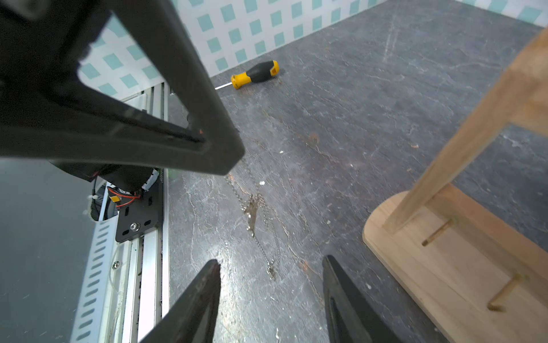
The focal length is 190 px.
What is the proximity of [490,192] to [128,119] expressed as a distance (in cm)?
34.8

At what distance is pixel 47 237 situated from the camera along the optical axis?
0.33 meters

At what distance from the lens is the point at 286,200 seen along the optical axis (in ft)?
0.89

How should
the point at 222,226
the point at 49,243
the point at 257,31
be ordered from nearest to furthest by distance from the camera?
the point at 222,226 < the point at 49,243 < the point at 257,31

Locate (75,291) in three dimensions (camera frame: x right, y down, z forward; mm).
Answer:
(-269, 162, 265)

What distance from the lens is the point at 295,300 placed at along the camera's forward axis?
0.21 metres

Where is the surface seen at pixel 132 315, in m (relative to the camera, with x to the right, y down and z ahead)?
(-0.169, 0.172, 0.237)

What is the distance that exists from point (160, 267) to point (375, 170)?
321 mm

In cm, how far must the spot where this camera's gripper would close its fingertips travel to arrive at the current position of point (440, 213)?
14.6

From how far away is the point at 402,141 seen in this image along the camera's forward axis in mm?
282

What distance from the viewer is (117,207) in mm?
317

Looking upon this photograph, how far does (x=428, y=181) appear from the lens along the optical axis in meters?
0.14

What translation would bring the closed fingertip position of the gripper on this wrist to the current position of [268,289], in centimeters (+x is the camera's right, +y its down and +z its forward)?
(-0.2, 8.0, 12.3)

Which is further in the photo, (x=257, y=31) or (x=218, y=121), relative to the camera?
(x=257, y=31)

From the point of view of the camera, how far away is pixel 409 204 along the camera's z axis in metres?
0.17

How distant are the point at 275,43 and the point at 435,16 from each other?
0.39m

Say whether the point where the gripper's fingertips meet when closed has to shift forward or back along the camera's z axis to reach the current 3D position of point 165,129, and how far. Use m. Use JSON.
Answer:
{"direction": "back", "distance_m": 0.022}

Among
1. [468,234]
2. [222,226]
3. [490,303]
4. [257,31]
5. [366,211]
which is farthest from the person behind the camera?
[257,31]

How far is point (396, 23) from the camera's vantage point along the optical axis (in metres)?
0.45

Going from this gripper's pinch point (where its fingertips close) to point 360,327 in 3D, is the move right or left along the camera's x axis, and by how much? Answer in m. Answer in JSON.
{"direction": "right", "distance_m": 0.027}

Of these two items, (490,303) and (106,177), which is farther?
(106,177)

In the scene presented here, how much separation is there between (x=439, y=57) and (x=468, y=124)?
382 millimetres

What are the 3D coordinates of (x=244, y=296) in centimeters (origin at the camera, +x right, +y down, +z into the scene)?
(-2.9, 13.9, 21.9)

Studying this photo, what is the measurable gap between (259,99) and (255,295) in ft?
1.08

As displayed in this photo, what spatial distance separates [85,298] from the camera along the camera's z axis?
0.26m

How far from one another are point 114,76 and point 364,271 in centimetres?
66.2

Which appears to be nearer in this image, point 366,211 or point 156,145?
point 156,145
